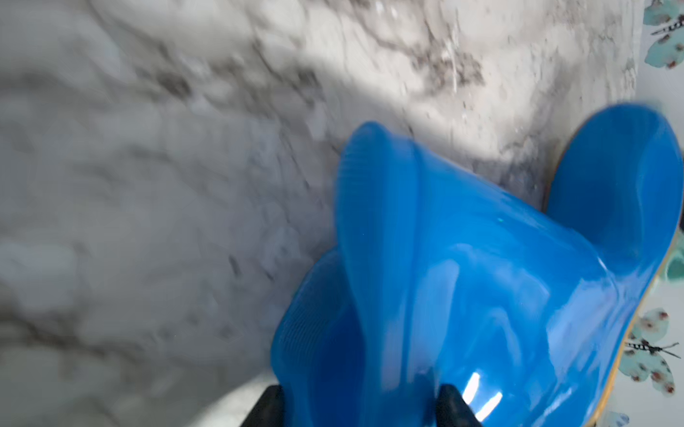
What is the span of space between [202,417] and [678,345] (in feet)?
2.73

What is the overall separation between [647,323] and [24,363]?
2.837 ft

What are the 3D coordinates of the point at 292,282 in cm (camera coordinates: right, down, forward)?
(-1.7, 2.3, 11.6)

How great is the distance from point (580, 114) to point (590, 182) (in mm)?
155

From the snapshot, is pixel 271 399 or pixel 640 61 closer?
pixel 271 399

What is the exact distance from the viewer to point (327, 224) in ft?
0.41

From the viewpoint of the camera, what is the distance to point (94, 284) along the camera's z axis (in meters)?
0.08

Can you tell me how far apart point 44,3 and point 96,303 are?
62 mm

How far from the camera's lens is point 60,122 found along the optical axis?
0.07 m

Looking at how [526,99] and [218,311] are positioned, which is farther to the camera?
[526,99]

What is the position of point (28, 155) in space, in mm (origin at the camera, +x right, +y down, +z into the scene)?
(-65, -11, 71)

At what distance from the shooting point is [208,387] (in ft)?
0.33

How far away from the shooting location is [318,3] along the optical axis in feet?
0.37

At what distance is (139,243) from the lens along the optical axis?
0.09 meters

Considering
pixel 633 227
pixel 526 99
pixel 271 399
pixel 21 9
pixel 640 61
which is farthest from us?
pixel 640 61

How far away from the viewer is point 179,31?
8.7 centimetres

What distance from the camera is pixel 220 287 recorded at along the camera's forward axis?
0.326ft

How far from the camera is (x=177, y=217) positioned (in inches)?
3.56

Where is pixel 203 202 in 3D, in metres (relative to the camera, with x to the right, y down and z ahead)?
(-0.039, -0.003, 0.094)

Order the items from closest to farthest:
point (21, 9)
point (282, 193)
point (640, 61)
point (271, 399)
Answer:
point (21, 9) < point (271, 399) < point (282, 193) < point (640, 61)

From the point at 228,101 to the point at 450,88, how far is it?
121mm

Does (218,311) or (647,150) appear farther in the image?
(647,150)

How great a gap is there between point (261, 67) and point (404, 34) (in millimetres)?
74
